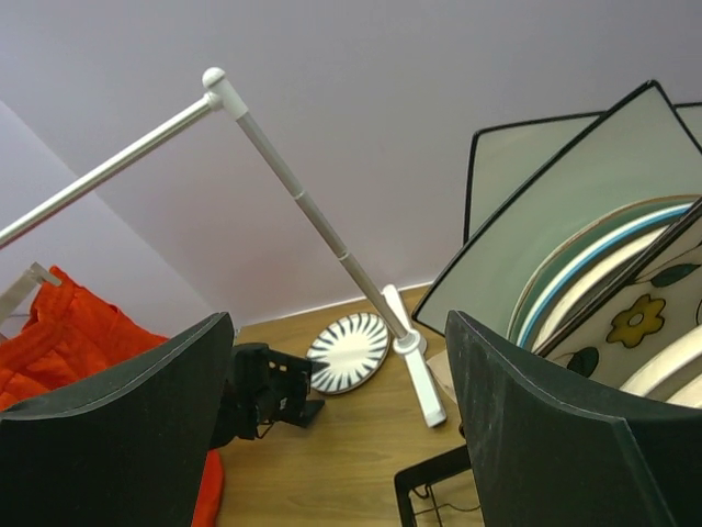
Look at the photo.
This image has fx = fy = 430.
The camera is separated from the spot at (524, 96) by 655 mm.
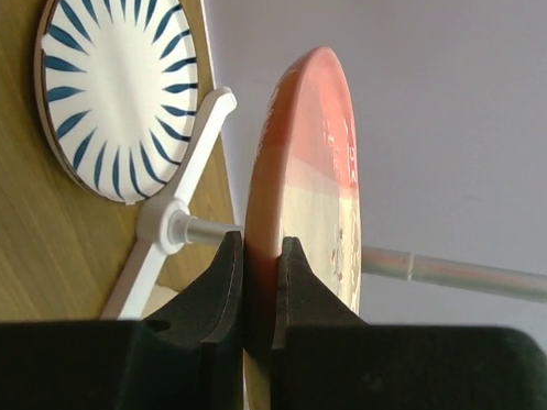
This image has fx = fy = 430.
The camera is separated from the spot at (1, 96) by 267 mm.
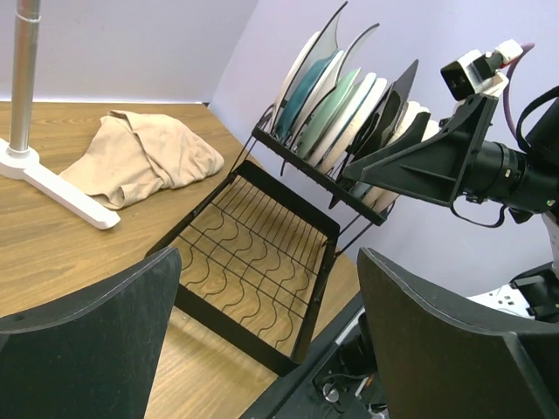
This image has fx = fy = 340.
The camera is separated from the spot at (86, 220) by 554 mm.
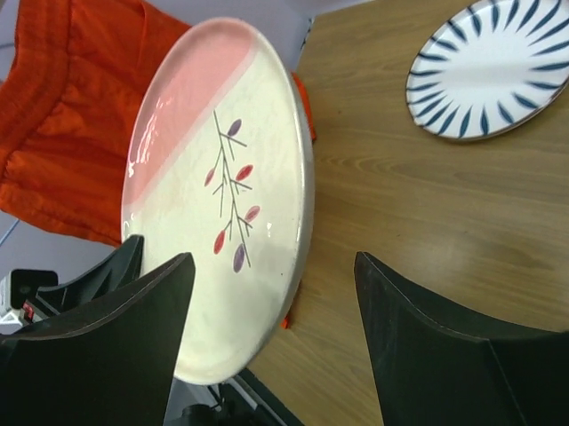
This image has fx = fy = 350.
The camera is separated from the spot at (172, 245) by 231 mm.
